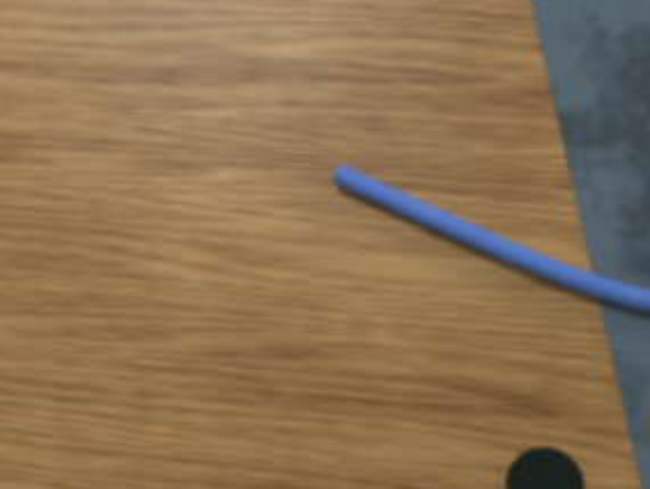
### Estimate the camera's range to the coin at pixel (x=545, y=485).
Approx. 205 mm.

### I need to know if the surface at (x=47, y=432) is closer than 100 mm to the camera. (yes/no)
No.

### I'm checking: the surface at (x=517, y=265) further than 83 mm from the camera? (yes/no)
Yes.

